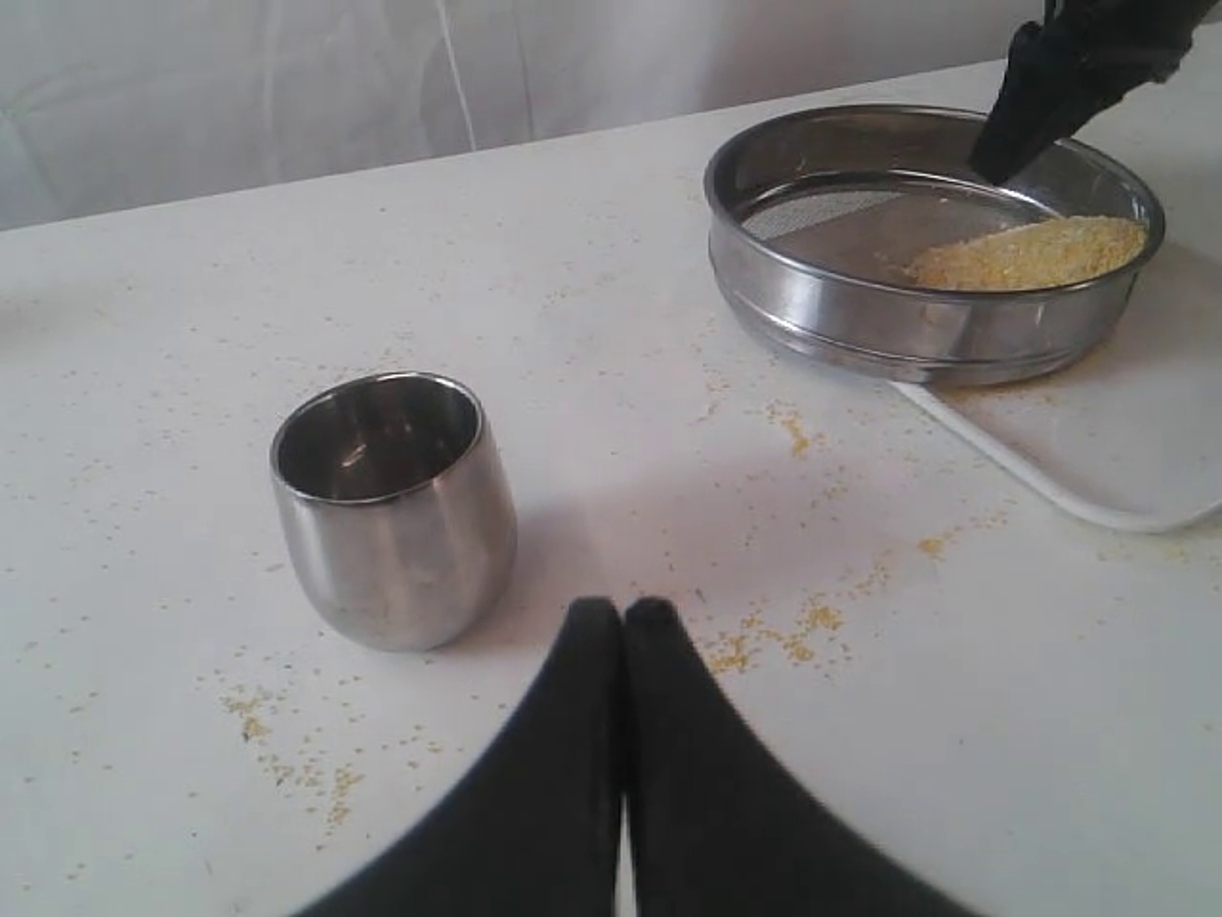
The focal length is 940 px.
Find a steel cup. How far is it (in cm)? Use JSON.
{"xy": [392, 507], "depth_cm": 26.3}
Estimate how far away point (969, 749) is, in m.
0.270
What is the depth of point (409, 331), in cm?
48.6
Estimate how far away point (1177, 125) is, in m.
0.641
